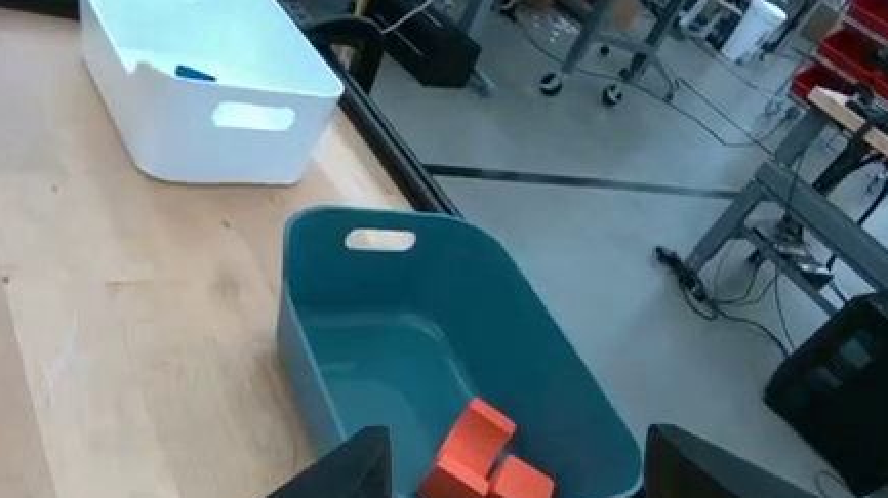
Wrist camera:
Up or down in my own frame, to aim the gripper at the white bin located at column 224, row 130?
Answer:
Up.
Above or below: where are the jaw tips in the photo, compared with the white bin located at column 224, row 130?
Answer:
Below.
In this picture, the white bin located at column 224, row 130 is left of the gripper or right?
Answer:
Left.
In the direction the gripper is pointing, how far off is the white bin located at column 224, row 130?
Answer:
35.1 cm.
